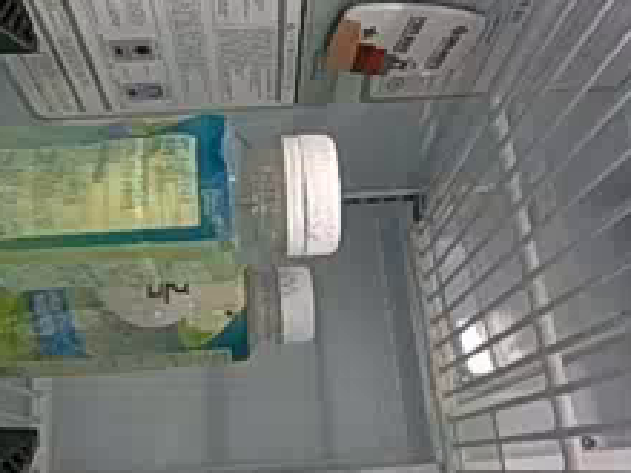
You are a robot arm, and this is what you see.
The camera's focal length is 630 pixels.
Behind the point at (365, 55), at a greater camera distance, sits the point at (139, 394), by fourteen centimetres.
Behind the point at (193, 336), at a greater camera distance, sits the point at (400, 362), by seventeen centimetres.
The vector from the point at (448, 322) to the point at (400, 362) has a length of seven centimetres.
